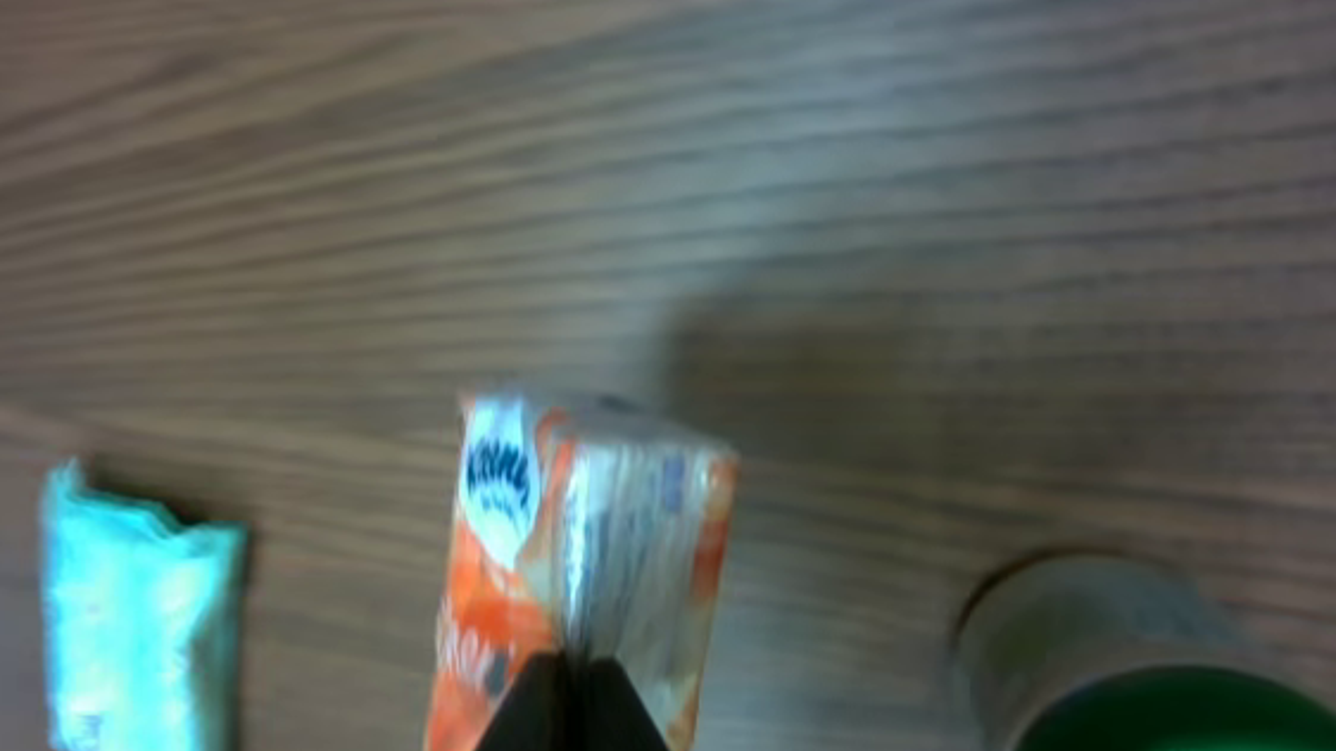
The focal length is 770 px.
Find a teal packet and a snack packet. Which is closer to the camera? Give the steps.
Teal packet: pixel (143, 571), depth ≈ 26.2 cm
Snack packet: pixel (593, 507), depth ≈ 9.0 cm
Comparison: 9.0 < 26.2
Closer: snack packet
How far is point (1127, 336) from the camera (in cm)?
18.6
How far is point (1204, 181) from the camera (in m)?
0.17
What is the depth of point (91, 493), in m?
0.29
